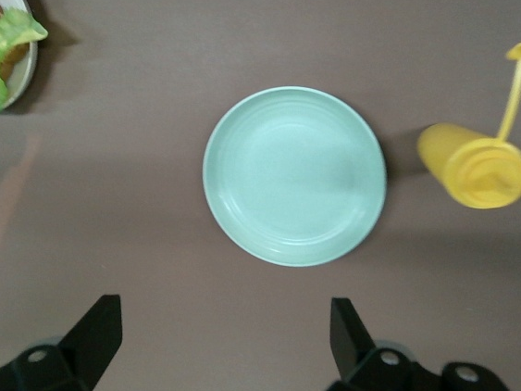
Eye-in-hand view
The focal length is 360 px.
Input: Tell me how wide the mint-green plate is. Answer in cm. Roughly is fine.
Output: Looks like 20 centimetres.
Input: How far into the scene is the mint-green plate, counting from the camera in cm? Roughly is fine.
Output: The depth is 41 centimetres.
